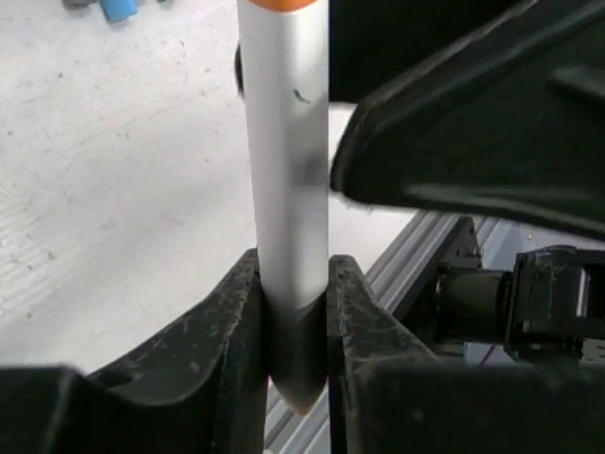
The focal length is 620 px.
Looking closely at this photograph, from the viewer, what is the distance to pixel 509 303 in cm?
47.0

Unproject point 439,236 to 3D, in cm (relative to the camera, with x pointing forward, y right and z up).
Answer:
(53.6, 11.9, -0.8)

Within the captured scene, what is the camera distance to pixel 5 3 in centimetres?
22.8

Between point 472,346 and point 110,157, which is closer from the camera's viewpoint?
point 110,157

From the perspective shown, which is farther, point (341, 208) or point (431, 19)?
point (341, 208)

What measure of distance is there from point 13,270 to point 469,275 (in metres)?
0.366

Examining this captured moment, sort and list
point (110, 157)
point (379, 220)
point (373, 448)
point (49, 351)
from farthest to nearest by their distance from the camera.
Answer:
point (379, 220) → point (110, 157) → point (49, 351) → point (373, 448)

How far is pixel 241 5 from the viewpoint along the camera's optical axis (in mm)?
82

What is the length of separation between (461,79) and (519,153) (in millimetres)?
18

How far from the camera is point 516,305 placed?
45.8 cm

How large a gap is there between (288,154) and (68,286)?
18.7 cm

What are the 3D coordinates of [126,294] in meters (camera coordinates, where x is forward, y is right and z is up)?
(0.276, -0.077, -0.029)

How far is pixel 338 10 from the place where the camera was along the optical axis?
0.107 metres

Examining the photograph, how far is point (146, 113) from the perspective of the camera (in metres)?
0.283

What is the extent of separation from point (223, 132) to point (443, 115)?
251 mm

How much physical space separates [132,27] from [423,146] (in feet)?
0.745

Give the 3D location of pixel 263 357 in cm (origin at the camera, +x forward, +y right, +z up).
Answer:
(11.4, -0.7, -2.4)

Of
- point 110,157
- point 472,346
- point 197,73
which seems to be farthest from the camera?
point 472,346

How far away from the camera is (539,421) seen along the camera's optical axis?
0.032 meters

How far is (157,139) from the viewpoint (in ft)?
0.948

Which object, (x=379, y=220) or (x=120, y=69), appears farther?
(x=379, y=220)

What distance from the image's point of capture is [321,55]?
0.283 ft

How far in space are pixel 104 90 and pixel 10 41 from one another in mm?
44
